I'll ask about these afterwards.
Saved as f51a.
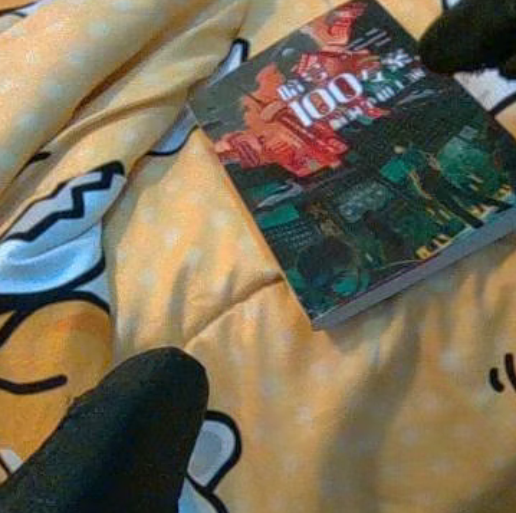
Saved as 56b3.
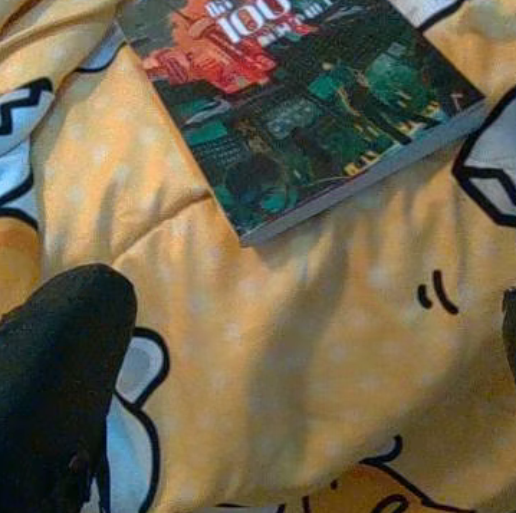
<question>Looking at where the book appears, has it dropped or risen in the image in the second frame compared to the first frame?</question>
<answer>risen</answer>
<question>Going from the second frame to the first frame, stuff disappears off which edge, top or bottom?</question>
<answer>bottom</answer>
